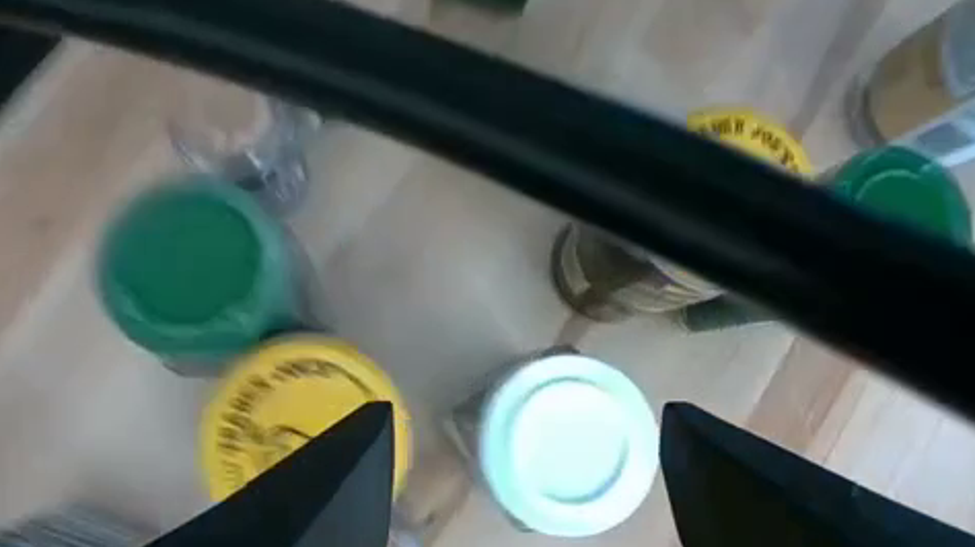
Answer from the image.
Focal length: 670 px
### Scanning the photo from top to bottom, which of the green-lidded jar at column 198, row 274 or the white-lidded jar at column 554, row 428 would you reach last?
the white-lidded jar

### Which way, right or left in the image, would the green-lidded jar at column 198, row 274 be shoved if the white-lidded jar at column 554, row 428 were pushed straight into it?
left

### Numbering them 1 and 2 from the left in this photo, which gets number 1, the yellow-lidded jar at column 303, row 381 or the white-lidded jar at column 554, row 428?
the yellow-lidded jar

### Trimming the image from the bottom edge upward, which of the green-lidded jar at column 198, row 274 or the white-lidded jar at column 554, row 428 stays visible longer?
the green-lidded jar

